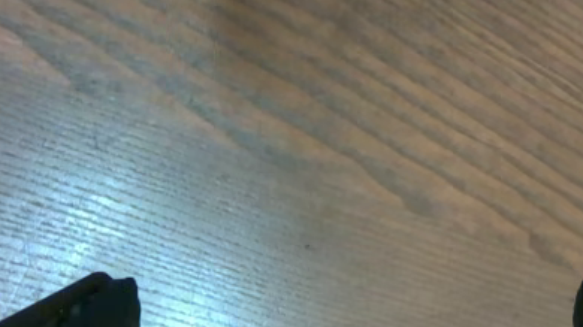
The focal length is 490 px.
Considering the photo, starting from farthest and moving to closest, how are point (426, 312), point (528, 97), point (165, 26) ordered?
1. point (426, 312)
2. point (528, 97)
3. point (165, 26)

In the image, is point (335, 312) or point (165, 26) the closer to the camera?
point (165, 26)

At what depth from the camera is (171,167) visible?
0.225 m

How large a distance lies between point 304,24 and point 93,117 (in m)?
0.098

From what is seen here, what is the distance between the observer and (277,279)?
9.63 inches

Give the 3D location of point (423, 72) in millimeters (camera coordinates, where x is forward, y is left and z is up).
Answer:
(230, -65, 45)

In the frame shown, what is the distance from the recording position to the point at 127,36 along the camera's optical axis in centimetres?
21.0

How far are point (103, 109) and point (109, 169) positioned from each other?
0.085 feet

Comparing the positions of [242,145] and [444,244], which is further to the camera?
[444,244]

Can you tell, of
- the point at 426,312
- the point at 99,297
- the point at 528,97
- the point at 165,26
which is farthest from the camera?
the point at 426,312

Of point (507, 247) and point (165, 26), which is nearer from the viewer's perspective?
point (165, 26)

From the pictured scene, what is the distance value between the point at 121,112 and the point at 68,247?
0.063 m

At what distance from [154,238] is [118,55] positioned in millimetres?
82

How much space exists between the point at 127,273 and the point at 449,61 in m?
0.180

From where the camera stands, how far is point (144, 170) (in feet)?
0.734

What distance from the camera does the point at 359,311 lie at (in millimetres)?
255

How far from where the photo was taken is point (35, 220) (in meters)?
0.223

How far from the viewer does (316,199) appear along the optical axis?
9.35 inches

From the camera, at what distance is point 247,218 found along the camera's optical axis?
23.5 centimetres

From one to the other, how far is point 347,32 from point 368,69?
0.020 m

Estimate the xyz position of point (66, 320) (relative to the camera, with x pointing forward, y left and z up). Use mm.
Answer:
(87, 36, -25)

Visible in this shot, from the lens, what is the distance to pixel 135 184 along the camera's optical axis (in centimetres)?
22.5

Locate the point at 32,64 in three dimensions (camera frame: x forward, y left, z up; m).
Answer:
(0.208, 0.103, 0.040)
